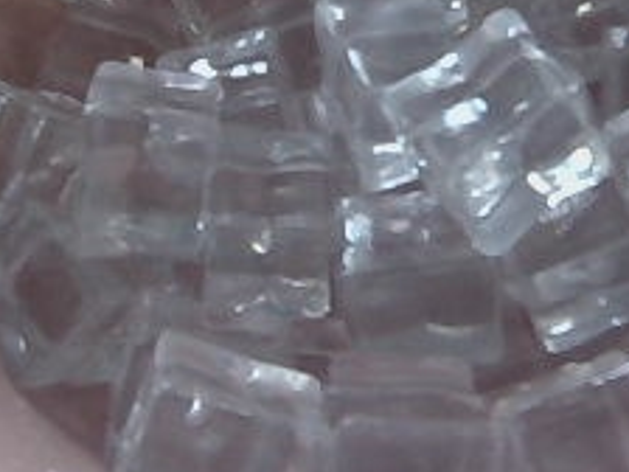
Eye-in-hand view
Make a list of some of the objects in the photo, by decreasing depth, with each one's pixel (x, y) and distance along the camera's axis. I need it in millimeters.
clear ice cube: [144, 169]; 200 mm
clear ice cube: [270, 240]; 200 mm
clear ice cube: [408, 282]; 194 mm
clear ice cube: [506, 136]; 188 mm

